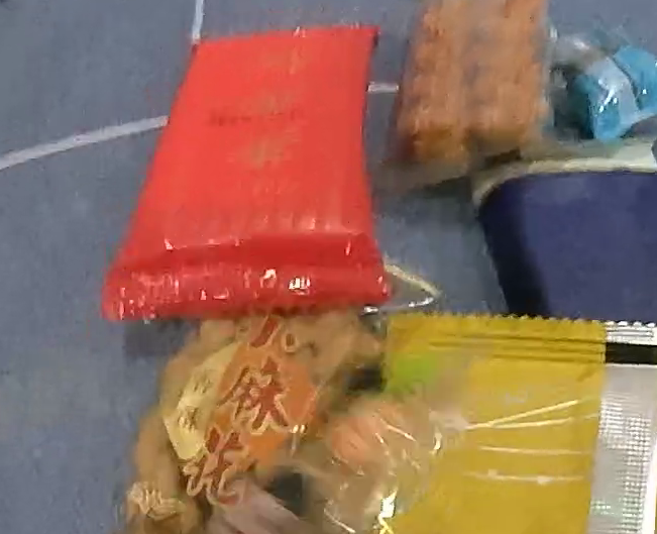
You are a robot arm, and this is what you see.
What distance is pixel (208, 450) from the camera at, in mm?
115
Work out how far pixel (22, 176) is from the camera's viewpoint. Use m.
0.179
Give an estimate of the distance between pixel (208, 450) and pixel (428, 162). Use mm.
88
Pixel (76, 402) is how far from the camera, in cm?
14.2
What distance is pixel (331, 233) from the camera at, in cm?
13.2
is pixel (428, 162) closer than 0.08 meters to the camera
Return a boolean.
False
